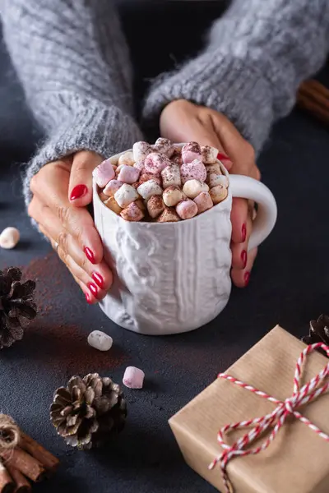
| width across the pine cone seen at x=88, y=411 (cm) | 4.4 |
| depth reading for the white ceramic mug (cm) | 58.9 |
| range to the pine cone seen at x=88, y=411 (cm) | 56.3 |
